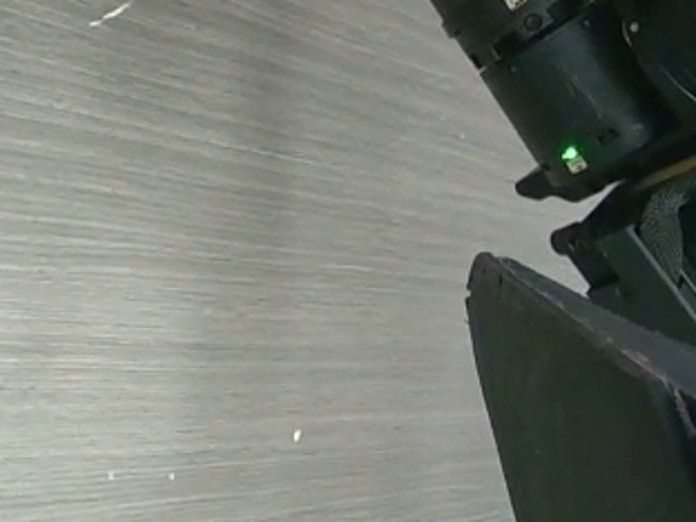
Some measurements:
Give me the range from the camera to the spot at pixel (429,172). Estimated at 52.4 cm.
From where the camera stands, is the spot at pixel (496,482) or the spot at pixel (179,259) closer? The spot at pixel (179,259) sits closer.
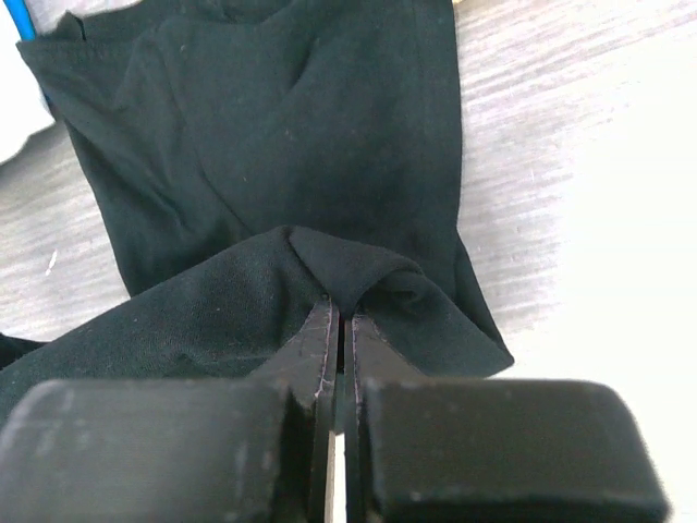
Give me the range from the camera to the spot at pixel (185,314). Estimated at 15.0 cm.
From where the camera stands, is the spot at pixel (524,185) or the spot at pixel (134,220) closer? The spot at pixel (524,185) sits closer.
